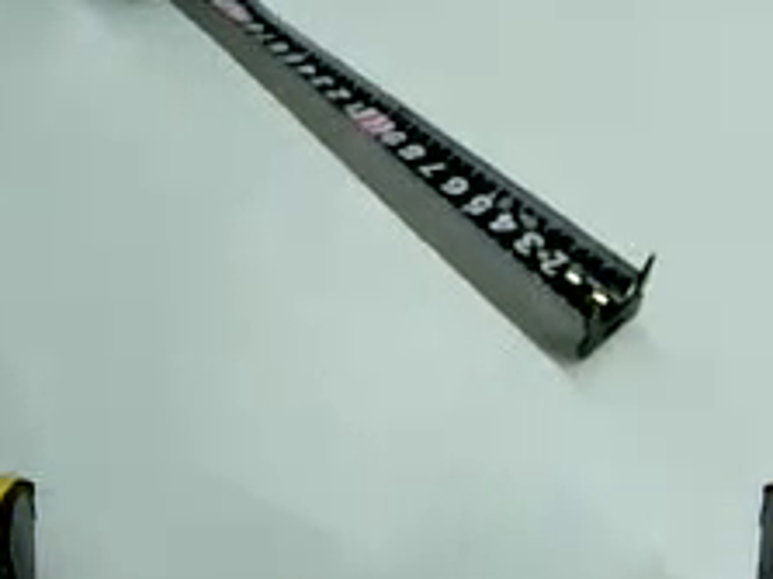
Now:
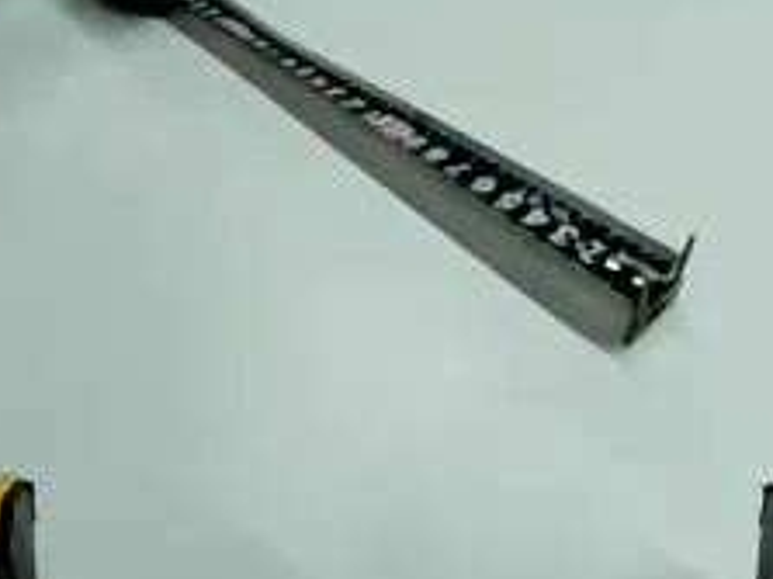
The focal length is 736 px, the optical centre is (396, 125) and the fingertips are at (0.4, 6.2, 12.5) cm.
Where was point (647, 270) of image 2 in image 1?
[604, 287]
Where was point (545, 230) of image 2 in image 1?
[511, 237]
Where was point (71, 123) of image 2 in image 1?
[71, 99]
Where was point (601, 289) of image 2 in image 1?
[559, 303]
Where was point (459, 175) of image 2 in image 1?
[432, 174]
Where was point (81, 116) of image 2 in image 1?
[81, 93]
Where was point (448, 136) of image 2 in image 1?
[427, 133]
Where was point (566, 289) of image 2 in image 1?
[528, 299]
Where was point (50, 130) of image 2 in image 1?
[51, 105]
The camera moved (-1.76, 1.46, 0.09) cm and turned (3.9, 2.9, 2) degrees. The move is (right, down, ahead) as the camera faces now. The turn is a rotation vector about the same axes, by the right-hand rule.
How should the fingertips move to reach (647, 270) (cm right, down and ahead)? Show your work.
Match in image 1: (604, 287)
Lens distortion: large, but it mostly cancels out here
Without the rotation = (604, 287) rotated by (-3.9, -2.9, -2) degrees = (574, 331)
Parallax in x = 574 − 647 = -73 px
Pixels from centre = 574 − 396 = 178 px
Depth = (focal length × move right − pixels from centre × move ahead) / parallax = (736 × (-1.76) − 178 × 0.09) / (-73) = (-1295.36 − 16.02) / (-73) = -1311.38 / (-73) = 18.0 cm
Right of the camera ≈ 6.5 cm
Down from the camera ≈ 3.8 cm
Offset = (right, down, depth) − fingertips = (6.5, 3.8, 18.0) − (0.4, 6.2, 12.5) = (6.1, -2.4, 5.5) cm
Between the fingers? no
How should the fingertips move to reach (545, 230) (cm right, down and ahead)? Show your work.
Match in image 1: (511, 237)
Lens distortion: small
Without the rotation = (511, 237) rotated by (-3.9, -2.9, -2) degrees = (479, 284)
Parallax in x = 479 − 545 = -66 px
Pixels from centre = 479 − 396 = 83 px
Depth = (focal length × move right − pixels from centre × move ahead) / parallax = (736 × (-1.76) − 83 × 0.09) / (-66) = (-1295.36 − 7.47) / (-66) = -1302.83 / (-66) = 19.7 cm
Right of the camera = (x − centre x) × depth / focal length = (545 − 396) × 19.7 / 736 = 4.0 cm
Down from the camera = (y − centre y) × depth / focal length = (230 − 125) × 19.7 / 736 = 2.8 cm
Offset = (right, down, depth) − fingertips = (4.0, 2.8, 19.7) − (0.4, 6.2, 12.5) = (3.6, -3.4, 7.2) cm
Between the fingers? no
